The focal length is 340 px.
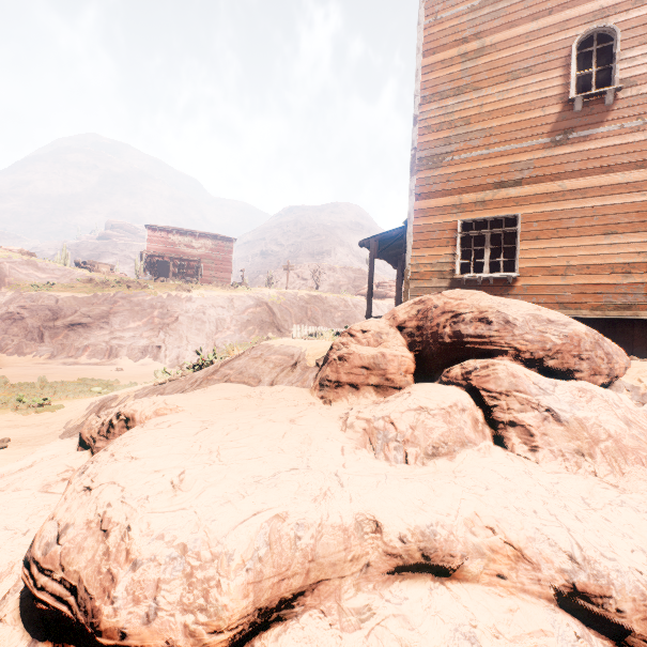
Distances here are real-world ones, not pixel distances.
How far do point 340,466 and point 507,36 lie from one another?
1119 centimetres

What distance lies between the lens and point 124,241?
74.6 meters

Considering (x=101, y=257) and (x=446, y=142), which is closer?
(x=446, y=142)

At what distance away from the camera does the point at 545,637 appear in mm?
1482

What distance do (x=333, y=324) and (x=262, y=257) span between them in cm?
5061

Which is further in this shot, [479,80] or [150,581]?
[479,80]

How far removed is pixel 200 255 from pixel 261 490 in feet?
146

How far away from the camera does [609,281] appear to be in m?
7.27

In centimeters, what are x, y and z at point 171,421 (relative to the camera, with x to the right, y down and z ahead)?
(-128, 83, 288)

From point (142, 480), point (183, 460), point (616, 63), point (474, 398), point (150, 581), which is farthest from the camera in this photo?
point (616, 63)

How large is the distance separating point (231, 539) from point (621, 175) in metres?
9.82

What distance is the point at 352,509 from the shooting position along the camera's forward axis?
5.75ft

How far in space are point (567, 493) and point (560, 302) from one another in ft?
22.1

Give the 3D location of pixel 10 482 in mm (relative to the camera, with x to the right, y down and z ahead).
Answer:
(-2832, 1444, 3096)

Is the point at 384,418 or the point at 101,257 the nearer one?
the point at 384,418

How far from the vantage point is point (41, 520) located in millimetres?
2567

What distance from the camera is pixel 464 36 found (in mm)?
9105

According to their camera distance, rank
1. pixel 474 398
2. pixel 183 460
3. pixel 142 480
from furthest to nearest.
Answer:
1. pixel 474 398
2. pixel 183 460
3. pixel 142 480

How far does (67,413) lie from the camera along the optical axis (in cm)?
896

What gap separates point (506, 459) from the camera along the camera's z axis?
8.71ft

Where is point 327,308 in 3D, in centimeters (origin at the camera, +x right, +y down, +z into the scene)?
(39, -130, 3031)

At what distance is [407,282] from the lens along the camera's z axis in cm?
938

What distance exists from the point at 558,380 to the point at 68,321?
92.7 ft
